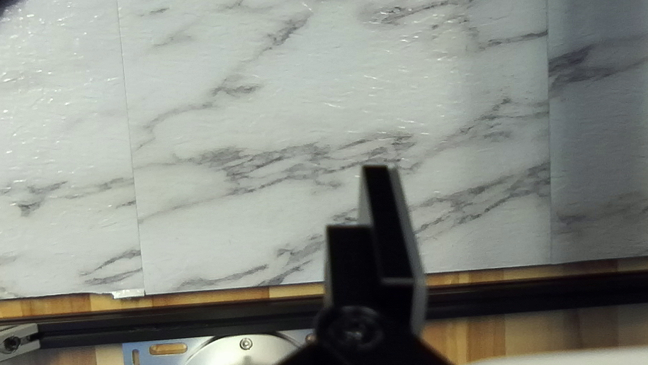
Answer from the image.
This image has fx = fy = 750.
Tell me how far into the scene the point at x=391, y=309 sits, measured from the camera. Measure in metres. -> Around 0.11 m.
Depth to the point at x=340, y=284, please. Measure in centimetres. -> Around 12 cm.
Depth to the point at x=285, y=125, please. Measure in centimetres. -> Around 54 cm.
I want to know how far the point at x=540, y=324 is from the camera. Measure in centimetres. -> Around 58 cm.
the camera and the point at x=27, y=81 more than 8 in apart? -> Yes.
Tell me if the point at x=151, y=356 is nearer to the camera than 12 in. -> No.
